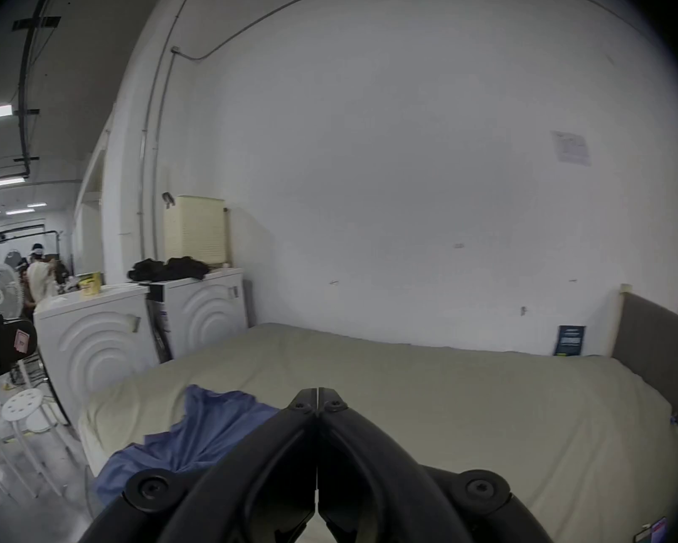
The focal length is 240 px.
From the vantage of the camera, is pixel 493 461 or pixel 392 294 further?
pixel 392 294

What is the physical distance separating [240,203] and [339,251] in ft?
2.778

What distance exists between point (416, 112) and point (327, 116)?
1.661 ft

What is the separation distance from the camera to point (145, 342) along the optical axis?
829 millimetres

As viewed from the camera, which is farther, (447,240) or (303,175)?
(303,175)

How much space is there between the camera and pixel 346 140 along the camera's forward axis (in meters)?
1.190

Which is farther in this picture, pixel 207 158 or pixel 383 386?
pixel 207 158

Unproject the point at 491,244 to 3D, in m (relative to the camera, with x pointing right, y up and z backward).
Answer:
(0.701, 0.134, -0.961)

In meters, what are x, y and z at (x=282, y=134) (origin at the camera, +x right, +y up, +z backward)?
(-0.346, 0.892, -1.357)

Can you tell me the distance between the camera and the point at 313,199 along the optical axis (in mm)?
1318

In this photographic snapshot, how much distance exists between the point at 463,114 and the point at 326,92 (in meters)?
0.792

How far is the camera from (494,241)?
3.126 feet

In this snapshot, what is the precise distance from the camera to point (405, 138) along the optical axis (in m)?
1.064

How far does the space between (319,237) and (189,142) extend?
1.774m

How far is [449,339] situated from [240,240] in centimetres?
147.0

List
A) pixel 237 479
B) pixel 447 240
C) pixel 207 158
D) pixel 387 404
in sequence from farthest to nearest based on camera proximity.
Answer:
pixel 207 158
pixel 447 240
pixel 387 404
pixel 237 479

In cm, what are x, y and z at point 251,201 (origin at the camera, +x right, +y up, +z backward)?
(-58.8, 48.4, -152.1)

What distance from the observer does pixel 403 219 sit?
112.6 centimetres

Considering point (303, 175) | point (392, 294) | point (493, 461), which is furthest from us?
point (303, 175)

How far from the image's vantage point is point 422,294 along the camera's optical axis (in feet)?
3.678

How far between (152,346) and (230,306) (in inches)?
21.85

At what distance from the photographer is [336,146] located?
4.010 feet

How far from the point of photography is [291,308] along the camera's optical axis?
4.832ft
